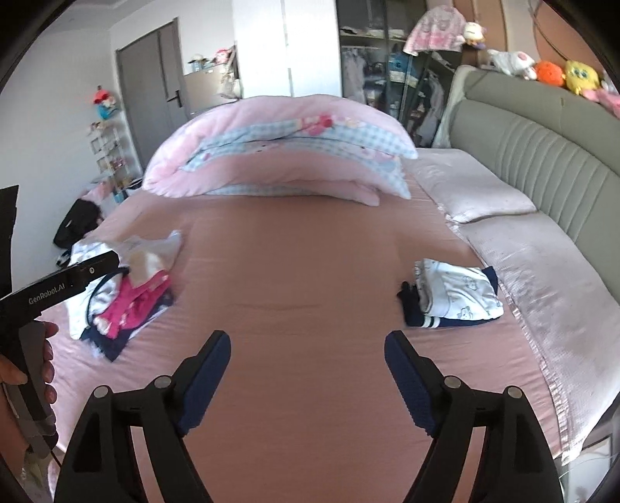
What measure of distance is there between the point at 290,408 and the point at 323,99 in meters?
0.725

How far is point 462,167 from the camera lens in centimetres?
77.4

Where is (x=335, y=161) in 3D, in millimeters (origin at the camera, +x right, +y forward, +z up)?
(71, 613, 297)

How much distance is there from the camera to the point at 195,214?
0.748 metres

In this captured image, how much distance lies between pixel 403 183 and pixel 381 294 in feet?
1.219

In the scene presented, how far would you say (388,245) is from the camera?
0.551m

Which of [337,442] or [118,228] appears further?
[118,228]

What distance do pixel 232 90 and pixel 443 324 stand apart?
1874 millimetres

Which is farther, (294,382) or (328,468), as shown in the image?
(294,382)

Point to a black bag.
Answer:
(78, 224)

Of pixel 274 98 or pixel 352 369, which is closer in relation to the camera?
pixel 352 369

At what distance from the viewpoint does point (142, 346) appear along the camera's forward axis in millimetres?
385

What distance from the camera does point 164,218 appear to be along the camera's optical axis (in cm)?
75.4

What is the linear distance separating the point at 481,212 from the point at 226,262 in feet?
2.394

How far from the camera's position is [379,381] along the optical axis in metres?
0.326

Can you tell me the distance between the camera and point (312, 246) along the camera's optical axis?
0.569 m

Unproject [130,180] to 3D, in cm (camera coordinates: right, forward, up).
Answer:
(-182.3, 180.1, 90.0)

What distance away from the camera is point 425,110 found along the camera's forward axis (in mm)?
1478

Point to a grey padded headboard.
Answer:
(543, 143)
